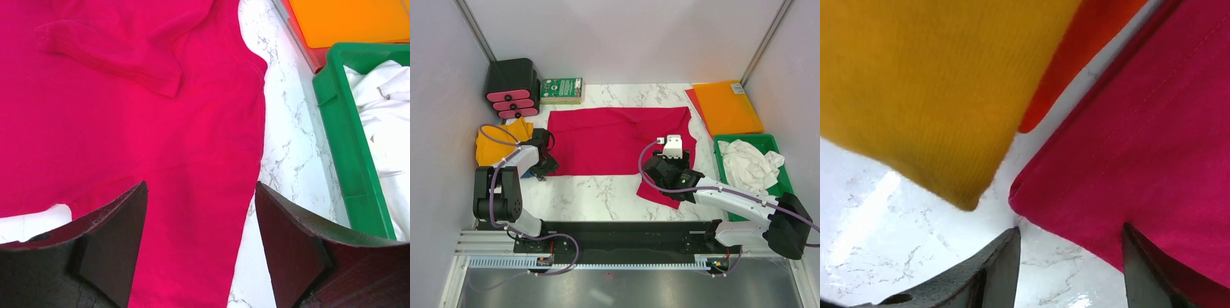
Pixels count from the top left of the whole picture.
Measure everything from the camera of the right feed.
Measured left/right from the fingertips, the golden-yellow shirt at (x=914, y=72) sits 0.7 inches left.
